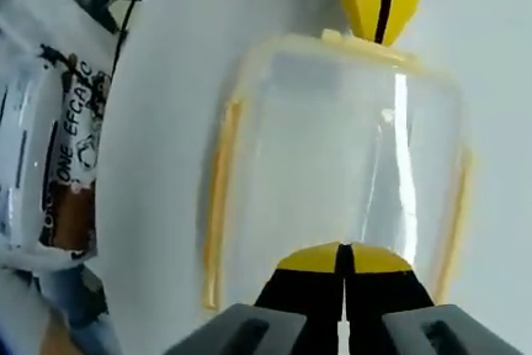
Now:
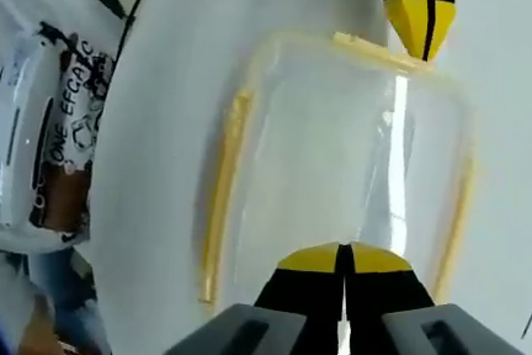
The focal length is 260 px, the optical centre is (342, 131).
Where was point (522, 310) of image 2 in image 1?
[530, 300]
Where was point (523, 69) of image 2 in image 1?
[520, 58]
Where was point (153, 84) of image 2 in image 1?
[148, 96]
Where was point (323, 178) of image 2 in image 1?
[321, 179]
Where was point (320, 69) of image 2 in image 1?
[313, 71]
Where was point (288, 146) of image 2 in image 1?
[285, 149]
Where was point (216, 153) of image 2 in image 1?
[213, 161]
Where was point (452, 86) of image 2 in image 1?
[448, 80]
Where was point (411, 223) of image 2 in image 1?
[413, 220]
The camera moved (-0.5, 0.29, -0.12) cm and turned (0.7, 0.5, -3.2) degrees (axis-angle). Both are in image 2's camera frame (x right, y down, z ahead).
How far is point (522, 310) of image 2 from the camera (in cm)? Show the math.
Match in image 1: (530, 300)
Lens distortion: too large to triangulate
Depth by eye ≈ 23.7 cm
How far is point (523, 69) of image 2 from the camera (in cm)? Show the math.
Match in image 1: (520, 58)
Lens distortion: too large to triangulate
Depth by eye ≈ 26.9 cm
